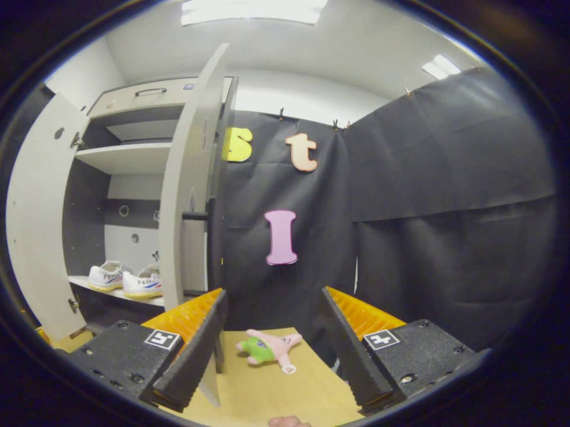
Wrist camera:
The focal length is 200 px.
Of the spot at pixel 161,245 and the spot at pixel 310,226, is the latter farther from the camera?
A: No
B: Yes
B
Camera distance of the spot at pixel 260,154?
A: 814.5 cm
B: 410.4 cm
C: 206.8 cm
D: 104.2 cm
D
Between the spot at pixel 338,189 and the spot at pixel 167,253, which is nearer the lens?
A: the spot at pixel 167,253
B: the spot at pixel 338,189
A
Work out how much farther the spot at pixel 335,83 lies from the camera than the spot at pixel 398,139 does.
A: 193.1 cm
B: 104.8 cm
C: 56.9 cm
C
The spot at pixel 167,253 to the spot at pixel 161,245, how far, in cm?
1.0 cm
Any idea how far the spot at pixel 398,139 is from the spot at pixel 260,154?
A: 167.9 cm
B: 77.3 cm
B
